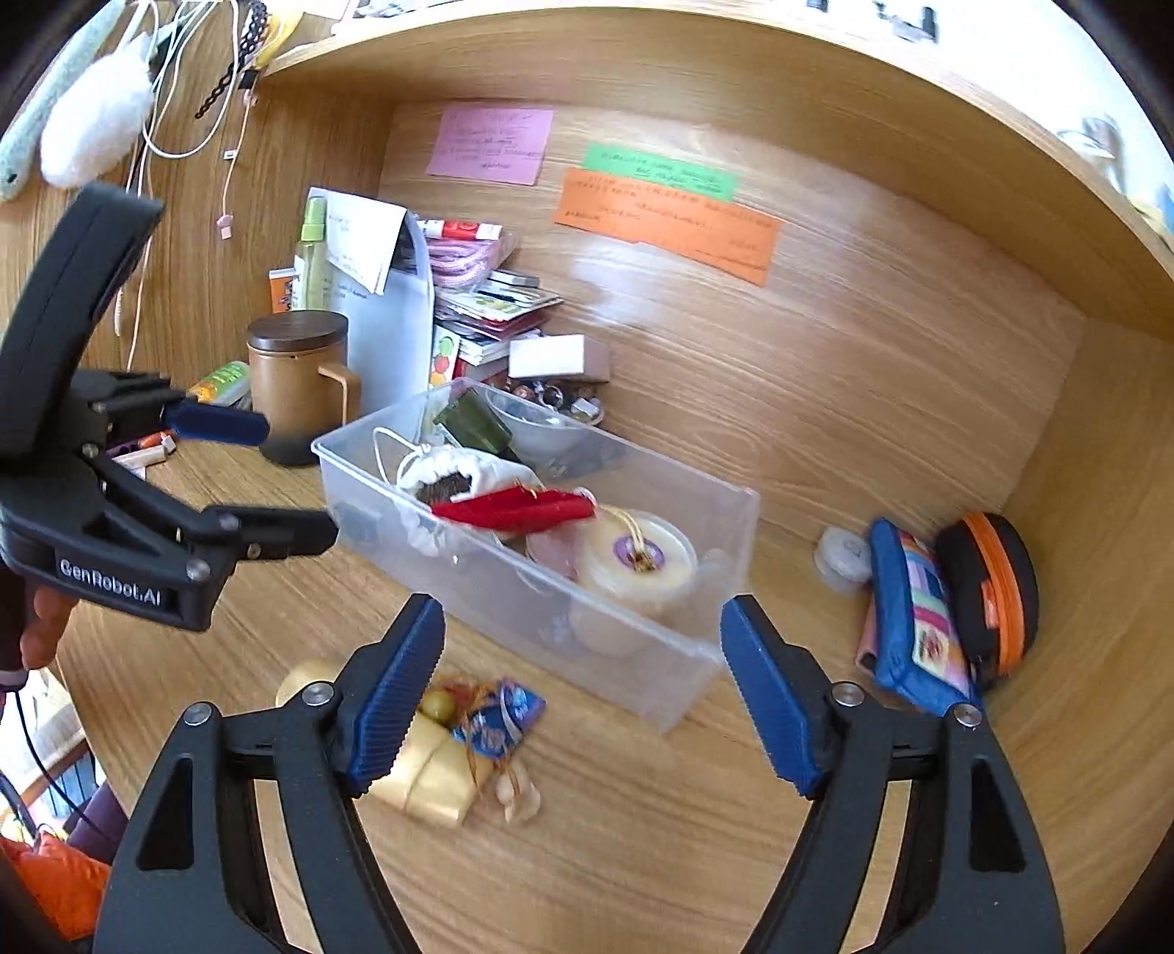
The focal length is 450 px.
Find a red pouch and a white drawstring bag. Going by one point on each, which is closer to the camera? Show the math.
Red pouch: at (514, 508), depth ≈ 21.8 cm
White drawstring bag: at (456, 470), depth ≈ 27.0 cm
Comparison: 21.8 < 27.0
Answer: red pouch
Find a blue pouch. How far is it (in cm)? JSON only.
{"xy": [918, 610], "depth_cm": 25.2}
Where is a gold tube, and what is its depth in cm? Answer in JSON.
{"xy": [434, 771], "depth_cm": 15.5}
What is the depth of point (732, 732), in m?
0.227
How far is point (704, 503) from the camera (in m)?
0.322
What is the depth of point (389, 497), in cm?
22.4
